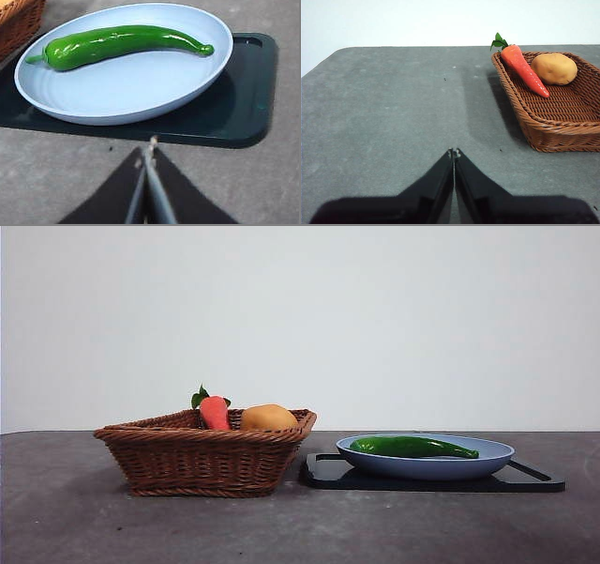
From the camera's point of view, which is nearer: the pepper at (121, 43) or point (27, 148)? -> point (27, 148)
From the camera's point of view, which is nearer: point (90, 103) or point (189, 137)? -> point (189, 137)
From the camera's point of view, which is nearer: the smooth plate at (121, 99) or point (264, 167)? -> point (264, 167)
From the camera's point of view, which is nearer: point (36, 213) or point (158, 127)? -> point (36, 213)
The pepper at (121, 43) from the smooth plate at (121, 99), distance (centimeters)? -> 7.1
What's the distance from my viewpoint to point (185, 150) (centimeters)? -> 31.5
